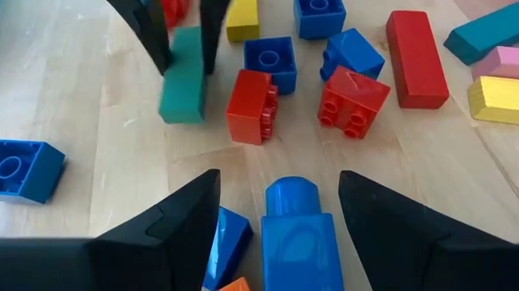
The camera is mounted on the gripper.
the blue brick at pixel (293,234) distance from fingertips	0.025 meters
